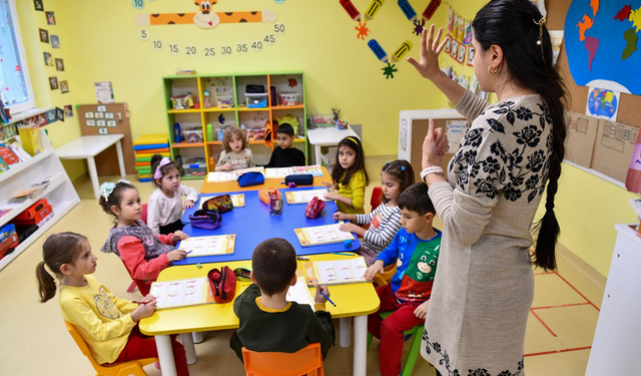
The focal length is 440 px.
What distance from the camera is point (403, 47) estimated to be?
19.9 ft

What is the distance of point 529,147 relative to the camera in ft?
3.85

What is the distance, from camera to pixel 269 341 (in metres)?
1.62

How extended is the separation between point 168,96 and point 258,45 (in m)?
1.38

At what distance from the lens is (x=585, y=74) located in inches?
129

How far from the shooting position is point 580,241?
11.2ft

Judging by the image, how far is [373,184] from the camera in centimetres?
546

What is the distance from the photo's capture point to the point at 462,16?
5.32 m

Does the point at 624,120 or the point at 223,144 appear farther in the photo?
the point at 223,144

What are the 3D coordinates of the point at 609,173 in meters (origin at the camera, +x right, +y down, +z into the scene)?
(2.03, -0.10, 3.12)

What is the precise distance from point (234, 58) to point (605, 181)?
4.55 m

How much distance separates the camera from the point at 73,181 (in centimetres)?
581

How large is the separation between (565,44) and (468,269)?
297 cm

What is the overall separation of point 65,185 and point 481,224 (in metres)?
5.04

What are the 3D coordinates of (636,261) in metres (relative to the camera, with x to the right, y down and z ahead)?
(1.25, 0.29, 1.75)

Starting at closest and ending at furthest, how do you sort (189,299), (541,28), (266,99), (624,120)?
(541,28), (189,299), (624,120), (266,99)

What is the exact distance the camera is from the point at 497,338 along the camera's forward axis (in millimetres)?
1404

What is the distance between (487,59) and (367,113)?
16.9ft

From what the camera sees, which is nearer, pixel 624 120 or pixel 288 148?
pixel 624 120

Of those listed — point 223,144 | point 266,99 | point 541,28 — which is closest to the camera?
point 541,28

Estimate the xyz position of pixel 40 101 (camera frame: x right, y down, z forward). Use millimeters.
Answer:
(-3322, -1022, 5277)

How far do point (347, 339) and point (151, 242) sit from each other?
125cm

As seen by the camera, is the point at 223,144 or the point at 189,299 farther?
the point at 223,144
